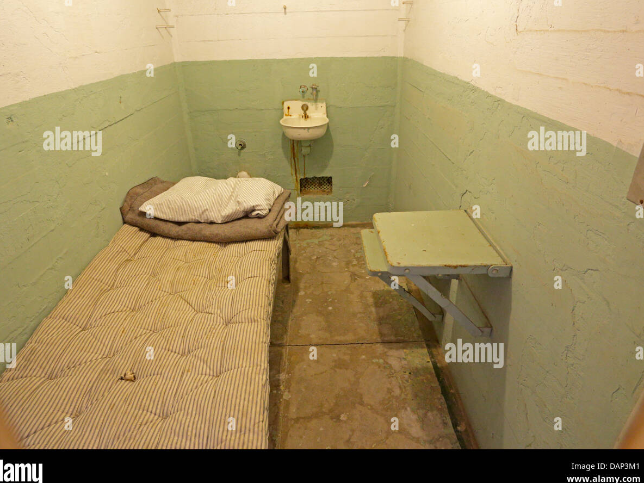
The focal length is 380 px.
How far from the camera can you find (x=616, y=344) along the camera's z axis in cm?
96

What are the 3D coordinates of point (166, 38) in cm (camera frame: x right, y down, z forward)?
(-131, -171, 316)

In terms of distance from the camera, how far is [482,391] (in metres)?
1.78

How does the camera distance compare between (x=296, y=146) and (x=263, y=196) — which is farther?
(x=296, y=146)

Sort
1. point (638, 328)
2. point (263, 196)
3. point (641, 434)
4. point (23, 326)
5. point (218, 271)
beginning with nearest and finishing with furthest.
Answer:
point (641, 434) → point (638, 328) → point (23, 326) → point (218, 271) → point (263, 196)

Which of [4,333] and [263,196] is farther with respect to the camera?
[263,196]

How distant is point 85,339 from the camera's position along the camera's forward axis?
5.13 ft

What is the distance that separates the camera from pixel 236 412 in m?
1.30

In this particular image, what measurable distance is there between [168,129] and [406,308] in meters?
2.40

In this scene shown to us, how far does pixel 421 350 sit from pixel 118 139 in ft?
7.59

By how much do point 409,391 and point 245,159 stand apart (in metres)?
2.60

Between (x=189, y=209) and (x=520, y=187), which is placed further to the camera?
(x=189, y=209)

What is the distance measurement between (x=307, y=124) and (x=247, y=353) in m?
2.38

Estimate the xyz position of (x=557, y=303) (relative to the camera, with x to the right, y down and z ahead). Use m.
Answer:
(0.72, 0.19, 1.19)

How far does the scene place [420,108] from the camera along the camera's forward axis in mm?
2825

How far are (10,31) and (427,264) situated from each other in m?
1.93

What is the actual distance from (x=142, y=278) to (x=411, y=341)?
166 cm

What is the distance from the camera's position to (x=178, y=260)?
85.6 inches

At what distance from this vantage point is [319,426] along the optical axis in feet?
6.41

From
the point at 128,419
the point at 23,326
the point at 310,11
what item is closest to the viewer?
the point at 128,419

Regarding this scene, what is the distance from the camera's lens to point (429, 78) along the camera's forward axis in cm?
256

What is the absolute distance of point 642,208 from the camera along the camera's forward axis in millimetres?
849

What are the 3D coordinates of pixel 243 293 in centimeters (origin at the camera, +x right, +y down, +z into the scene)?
(-39, 26, 188)
